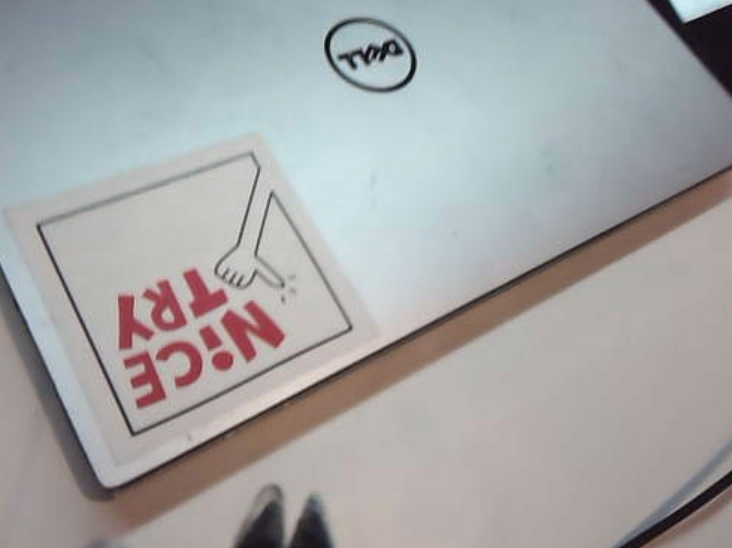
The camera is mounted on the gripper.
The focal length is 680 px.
How far away from the viewer does the spot at column 169, row 185 sit? Use meters. Answer: 0.235 m
Determine whether the spot at column 560, row 245 is positioned at a distance of less than 0.14 m from the camera. Answer: No
Taking 0.1 m as the threshold, is the spot at column 404, row 265 beyond it from the camera? Answer: Yes
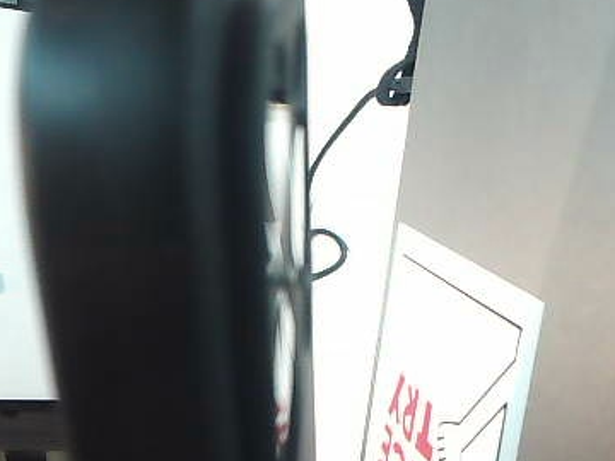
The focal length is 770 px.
How far away from the viewer does the sticker at column 448, row 420 sit? Use meters. Answer: 0.203 m
Determine whether the spot at column 7, row 17 is positioned at a distance of less than 5 m from the camera. Answer: Yes
Taking 0.11 m as the threshold, is the spot at column 523, row 151 beyond it from the camera? Answer: Yes
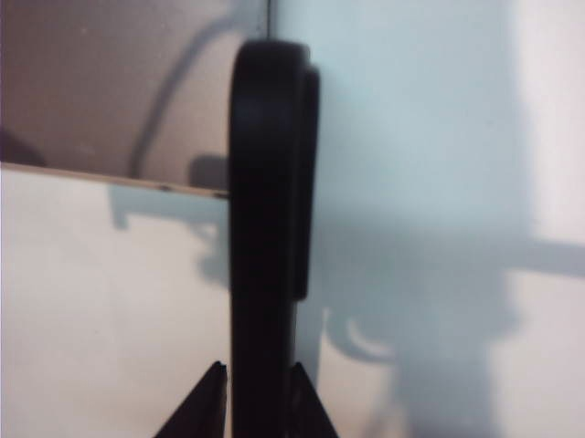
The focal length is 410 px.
How far away from the viewer does the spot at column 549, row 272 sit? Use meters. Answer: 0.134 m
Determine whether the spot at column 339, row 351 is positioned at a distance of less than 0.07 m from the camera. Answer: No
Taking 0.09 m as the threshold, is the spot at column 158, row 392 beyond it from the camera? Answer: Yes
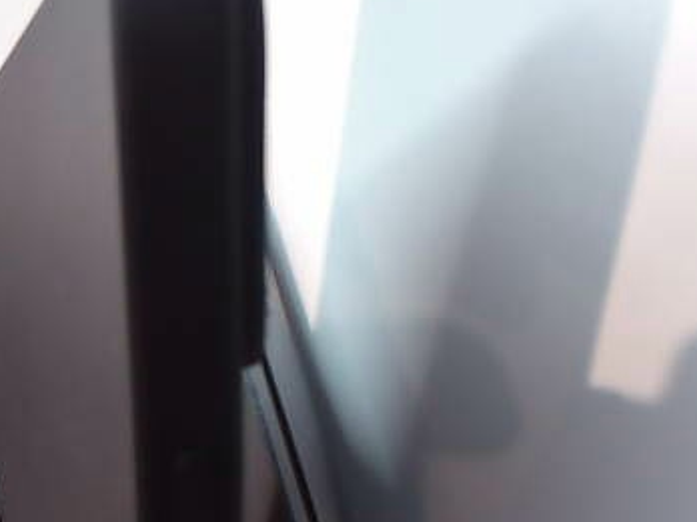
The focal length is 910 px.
How far away from the viewer does the spot at column 691, row 397 sit? Use meters. Answer: 0.141 m
Determine whether the spot at column 555, row 273 is positioned at a distance of less than 0.093 m from the camera. Answer: No
Taking 0.037 m as the threshold, is the phone at column 181, row 293 beyond it from the camera? Answer: Yes
